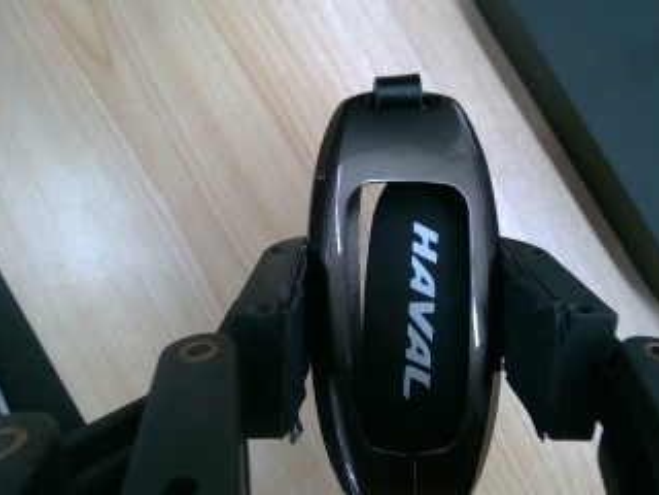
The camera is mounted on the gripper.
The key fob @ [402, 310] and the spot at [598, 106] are 7 in apart.
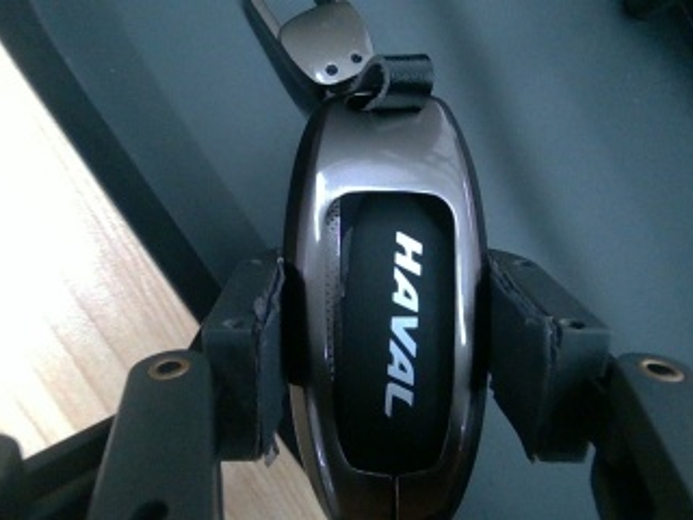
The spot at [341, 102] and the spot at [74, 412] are 4 in apart.
